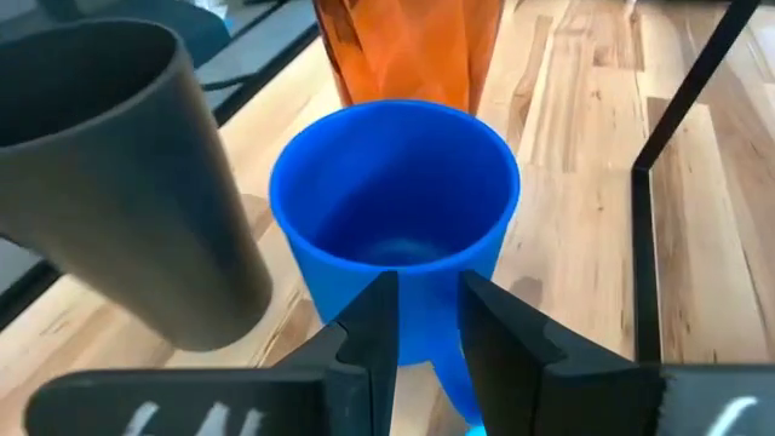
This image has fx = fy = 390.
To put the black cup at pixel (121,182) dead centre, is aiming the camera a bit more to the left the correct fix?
yes

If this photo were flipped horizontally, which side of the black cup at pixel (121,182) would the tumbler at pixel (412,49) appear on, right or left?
left

